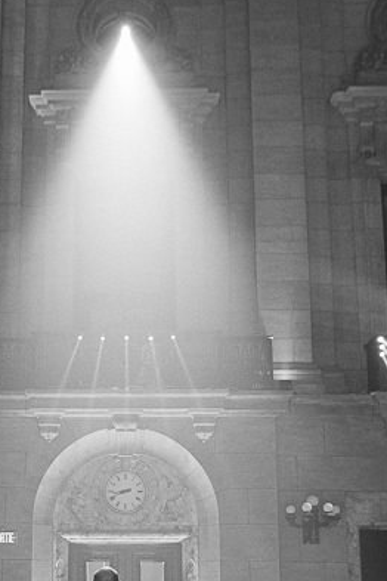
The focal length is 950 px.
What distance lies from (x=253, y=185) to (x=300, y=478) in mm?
5222

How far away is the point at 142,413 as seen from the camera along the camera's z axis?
50.1 ft

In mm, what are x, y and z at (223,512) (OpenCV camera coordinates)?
(494, 3533, 14980)

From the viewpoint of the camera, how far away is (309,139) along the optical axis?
58.0 feet

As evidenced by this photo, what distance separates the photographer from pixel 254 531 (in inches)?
588

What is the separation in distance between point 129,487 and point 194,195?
17.7ft

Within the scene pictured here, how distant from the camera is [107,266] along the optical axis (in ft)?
56.2

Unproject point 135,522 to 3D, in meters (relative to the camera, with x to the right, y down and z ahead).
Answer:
(-0.95, 3.81, 15.31)

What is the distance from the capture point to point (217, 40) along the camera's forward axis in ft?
60.0

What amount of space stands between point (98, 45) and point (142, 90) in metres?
1.31

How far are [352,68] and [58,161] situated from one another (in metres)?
5.63

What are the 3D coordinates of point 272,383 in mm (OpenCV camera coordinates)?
(1283, 1523, 15571)

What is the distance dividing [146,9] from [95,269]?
5.07 metres

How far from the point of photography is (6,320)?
16.2 meters

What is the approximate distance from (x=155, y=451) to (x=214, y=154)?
220 inches

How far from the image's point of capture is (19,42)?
1803 cm

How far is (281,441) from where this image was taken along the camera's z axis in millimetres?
15555

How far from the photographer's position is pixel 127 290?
17.0m
